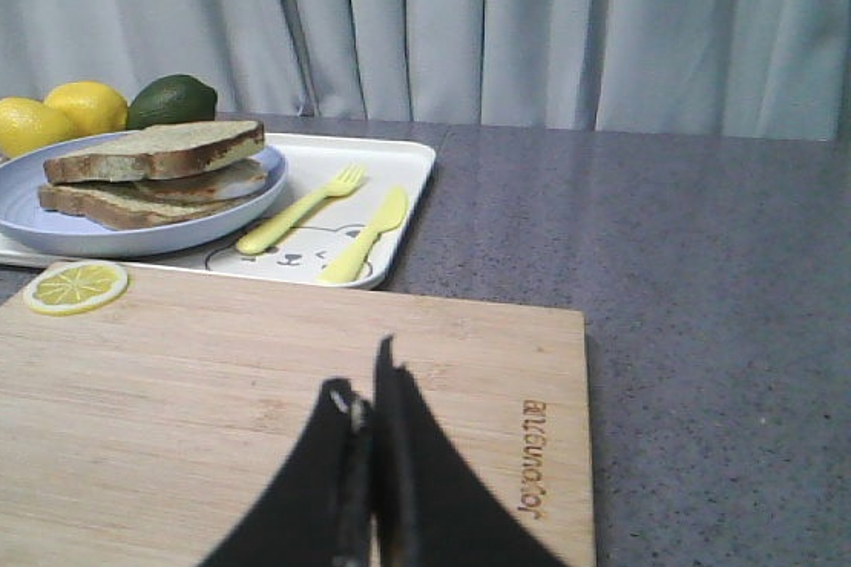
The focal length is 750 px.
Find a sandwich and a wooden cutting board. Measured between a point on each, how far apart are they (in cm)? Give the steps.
Sandwich: at (157, 175), depth: about 50.7 cm
Wooden cutting board: at (72, 458), depth: about 32.4 cm
Offset across the image: about 13.4 cm
Depth offset = 50.7 - 32.4 = 18.3 cm
Distance = sqrt(offset across the image^2 + depth offset^2) = sqrt(13.4^2 + 18.3^2) = 22.7 cm
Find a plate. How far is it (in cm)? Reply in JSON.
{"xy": [8, 204], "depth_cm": 55.7}
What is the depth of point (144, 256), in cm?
51.7
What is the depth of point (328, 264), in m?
0.502
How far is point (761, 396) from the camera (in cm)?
37.5
